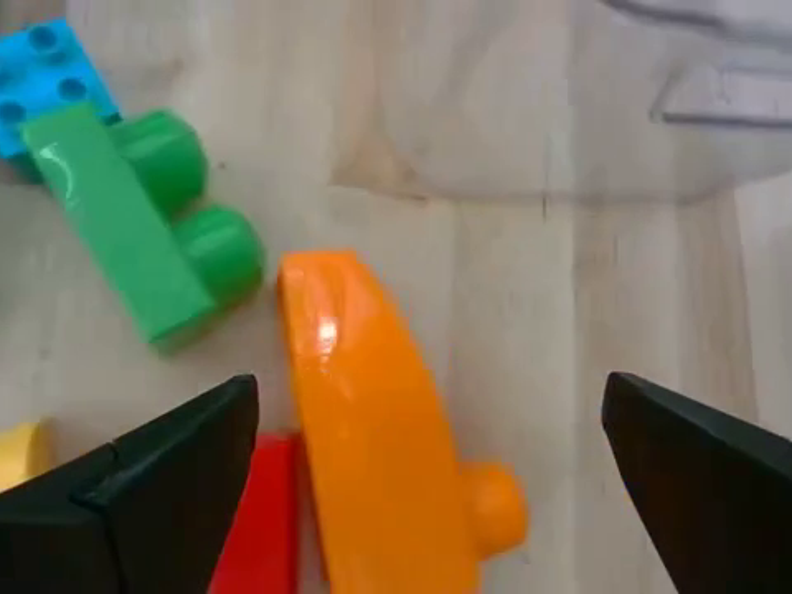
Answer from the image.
To avoid crossing, the arm entering from the image's right edge should take which object, the red brick at (256,515) or the blue brick at (25,75)?
the red brick
To shift a digital zoom from framing the red brick at (256,515) to framing the blue brick at (25,75), which horizontal direction must the view pan in the image, right or left?
left
If a banner gradually covered the image from the top down, which of the red brick at (256,515) or the green brick at (152,223) would be hidden first?
the green brick
Cropping in from just one edge, from which edge, top or bottom, would the orange brick at (375,433) survive longer than the green brick at (152,223)?
top
Sweeping the gripper from the image's right edge toward its left edge, which object does it meet first, the orange brick at (375,433) or the green brick at (152,223)?
the orange brick
